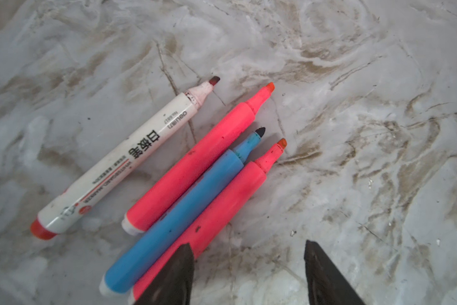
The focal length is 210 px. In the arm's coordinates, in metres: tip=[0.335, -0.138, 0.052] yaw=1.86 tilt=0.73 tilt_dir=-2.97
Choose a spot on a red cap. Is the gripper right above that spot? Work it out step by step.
Red cap: at (39, 231)
Spot straight below the gripper: (242, 239)
Offset right in the picture ≈ -0.108 m
Offset up in the picture ≈ 0.009 m
Picture right, in the arm's axes = (cos(yaw), sin(yaw)) = (cos(1.86), sin(1.86)) = (-0.285, 0.958)
Picture up, in the arm's axes = (-sin(yaw), cos(yaw)) = (-0.958, -0.285)
Move = offset right × picture right + offset up × picture up = -0.108 × (-0.285, 0.958) + 0.009 × (-0.958, -0.285) = (0.022, -0.106) m
Goal = tip + move = (0.335, -0.138) + (0.022, -0.106) = (0.357, -0.244) m
Distance to move = √(0.022² + (-0.106)²) = 0.108 m
Lined up (within 0.02 m)? 0.108 ≥ 0.02, so no
